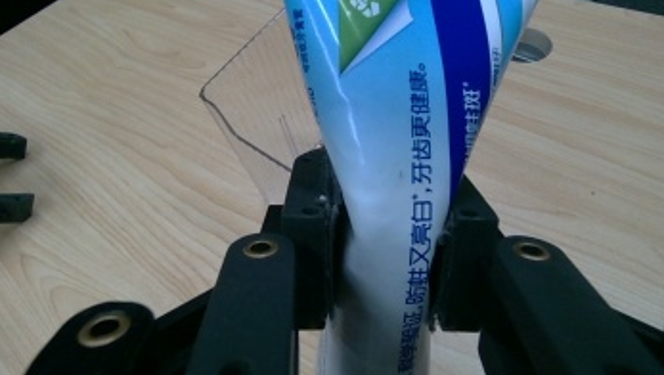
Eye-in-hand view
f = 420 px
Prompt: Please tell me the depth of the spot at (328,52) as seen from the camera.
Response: 7 centimetres.

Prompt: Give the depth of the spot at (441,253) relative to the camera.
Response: 8 centimetres or so.

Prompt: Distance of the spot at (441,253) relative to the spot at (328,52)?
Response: They're about 4 centimetres apart.

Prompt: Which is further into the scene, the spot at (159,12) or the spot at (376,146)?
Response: It would be the spot at (159,12).

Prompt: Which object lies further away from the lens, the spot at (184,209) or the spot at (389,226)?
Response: It's the spot at (184,209).

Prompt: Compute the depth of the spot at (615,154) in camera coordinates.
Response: Depth: 28 centimetres.

